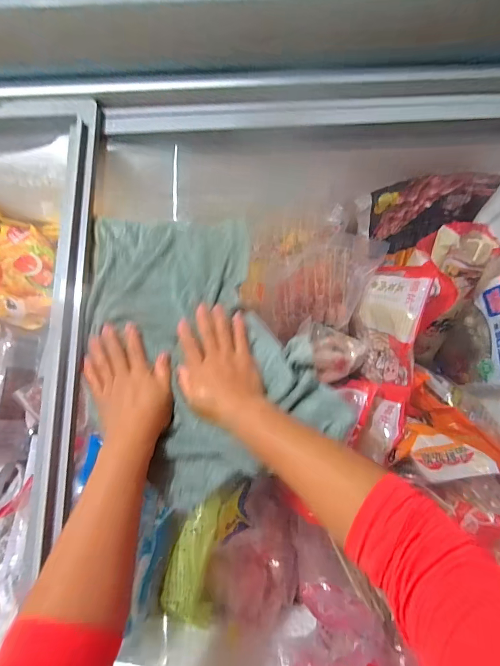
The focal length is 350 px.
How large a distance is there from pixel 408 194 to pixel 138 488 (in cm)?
62.9

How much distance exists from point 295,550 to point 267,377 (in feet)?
1.19

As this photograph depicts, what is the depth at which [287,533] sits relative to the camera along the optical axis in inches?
24.17

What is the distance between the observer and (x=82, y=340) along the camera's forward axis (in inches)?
19.11

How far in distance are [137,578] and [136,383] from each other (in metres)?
0.32

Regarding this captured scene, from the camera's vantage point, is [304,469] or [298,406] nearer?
[304,469]

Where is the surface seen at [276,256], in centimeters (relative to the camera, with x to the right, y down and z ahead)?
(5.0, -14.1, 63.8)

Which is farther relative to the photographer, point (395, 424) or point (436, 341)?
point (436, 341)

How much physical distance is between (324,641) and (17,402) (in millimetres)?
661

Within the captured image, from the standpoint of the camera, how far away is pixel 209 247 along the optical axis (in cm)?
50.8

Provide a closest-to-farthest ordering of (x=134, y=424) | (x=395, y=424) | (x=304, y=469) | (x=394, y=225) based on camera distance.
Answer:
(x=304, y=469) → (x=134, y=424) → (x=395, y=424) → (x=394, y=225)

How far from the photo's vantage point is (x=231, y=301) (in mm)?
479

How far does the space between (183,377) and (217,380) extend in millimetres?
48

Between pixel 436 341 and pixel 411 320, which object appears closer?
pixel 411 320

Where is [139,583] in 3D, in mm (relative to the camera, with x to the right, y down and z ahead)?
(-167, 379, 537)

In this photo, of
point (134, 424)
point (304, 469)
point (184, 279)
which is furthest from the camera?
point (184, 279)

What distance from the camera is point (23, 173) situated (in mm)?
625

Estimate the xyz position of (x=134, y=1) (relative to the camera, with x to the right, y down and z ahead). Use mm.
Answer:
(-160, -462, 501)

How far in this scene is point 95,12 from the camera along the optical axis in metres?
0.50

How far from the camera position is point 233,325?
47.2cm

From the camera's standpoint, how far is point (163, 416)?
1.427 ft

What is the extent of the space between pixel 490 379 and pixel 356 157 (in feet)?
1.64

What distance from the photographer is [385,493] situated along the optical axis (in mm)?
299
